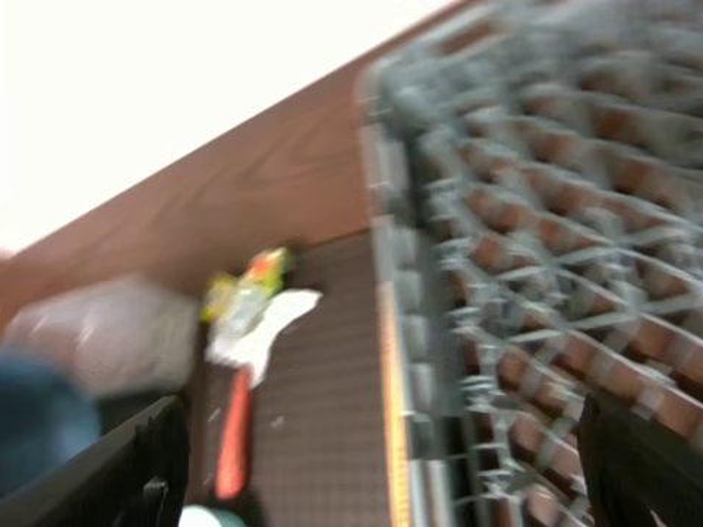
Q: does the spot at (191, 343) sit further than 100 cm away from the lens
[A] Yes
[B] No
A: B
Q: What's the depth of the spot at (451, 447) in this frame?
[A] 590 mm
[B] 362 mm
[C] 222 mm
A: B
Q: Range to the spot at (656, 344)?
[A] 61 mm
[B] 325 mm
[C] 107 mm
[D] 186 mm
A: B
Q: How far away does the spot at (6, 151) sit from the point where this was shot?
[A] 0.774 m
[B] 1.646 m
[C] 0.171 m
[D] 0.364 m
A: A
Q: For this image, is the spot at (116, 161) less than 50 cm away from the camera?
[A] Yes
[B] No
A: B
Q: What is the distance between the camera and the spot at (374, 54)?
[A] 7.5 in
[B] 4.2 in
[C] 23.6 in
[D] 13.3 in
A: C
